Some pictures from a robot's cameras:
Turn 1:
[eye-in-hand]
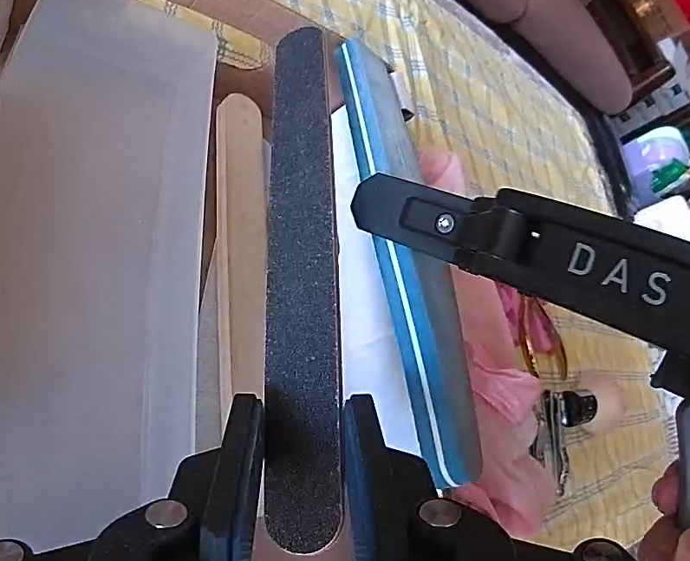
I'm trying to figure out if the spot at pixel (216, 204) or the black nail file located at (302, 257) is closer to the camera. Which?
It's the black nail file located at (302, 257).
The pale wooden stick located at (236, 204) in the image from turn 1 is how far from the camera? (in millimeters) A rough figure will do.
About 201 mm.
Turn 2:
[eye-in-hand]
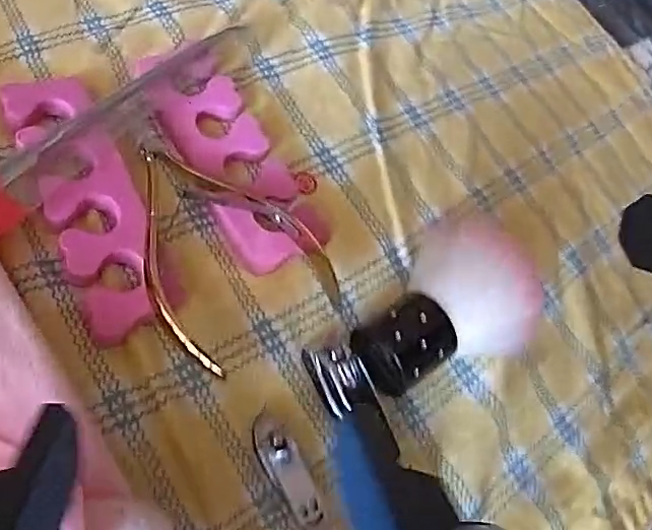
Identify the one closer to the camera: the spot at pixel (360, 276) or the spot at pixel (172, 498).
The spot at pixel (172, 498).
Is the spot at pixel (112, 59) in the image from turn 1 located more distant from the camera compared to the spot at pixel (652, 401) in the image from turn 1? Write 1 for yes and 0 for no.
0
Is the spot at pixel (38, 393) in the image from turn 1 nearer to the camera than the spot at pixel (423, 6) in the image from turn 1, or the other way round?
The spot at pixel (38, 393) in the image from turn 1, I think.
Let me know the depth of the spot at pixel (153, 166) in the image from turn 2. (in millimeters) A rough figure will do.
Estimated at 200 mm.
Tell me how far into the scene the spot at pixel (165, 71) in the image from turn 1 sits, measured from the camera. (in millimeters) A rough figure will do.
Roughly 160 mm from the viewpoint.
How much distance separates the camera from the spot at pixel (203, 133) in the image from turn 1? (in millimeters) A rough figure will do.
It's 163 mm away.
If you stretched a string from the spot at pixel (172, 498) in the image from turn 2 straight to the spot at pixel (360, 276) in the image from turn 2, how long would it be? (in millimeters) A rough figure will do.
Close to 98 mm.
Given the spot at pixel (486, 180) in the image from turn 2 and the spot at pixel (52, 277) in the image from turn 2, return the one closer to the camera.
the spot at pixel (52, 277) in the image from turn 2
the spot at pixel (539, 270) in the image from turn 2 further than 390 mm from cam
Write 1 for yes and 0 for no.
0
